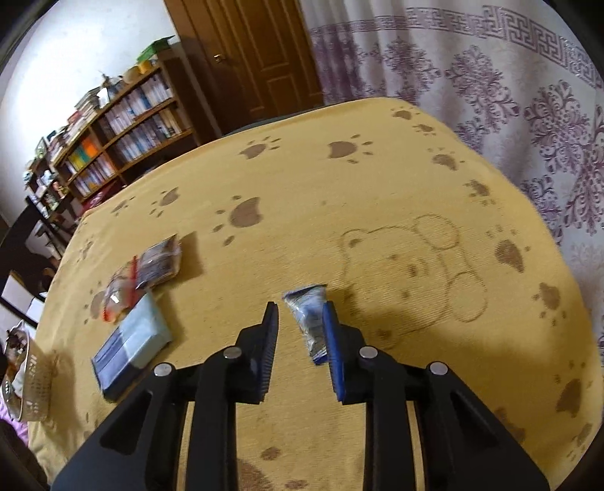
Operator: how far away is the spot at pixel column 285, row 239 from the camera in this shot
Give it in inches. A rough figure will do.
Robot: It's about 8 in away.
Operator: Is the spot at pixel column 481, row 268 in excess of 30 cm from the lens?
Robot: no
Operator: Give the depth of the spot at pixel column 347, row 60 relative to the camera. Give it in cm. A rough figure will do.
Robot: Estimated at 81 cm.
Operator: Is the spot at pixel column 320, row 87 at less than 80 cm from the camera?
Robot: no
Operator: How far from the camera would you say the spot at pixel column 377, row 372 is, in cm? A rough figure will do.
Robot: It's roughly 7 cm from the lens.
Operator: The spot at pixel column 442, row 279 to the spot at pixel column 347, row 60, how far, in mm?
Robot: Approximately 1128 mm.
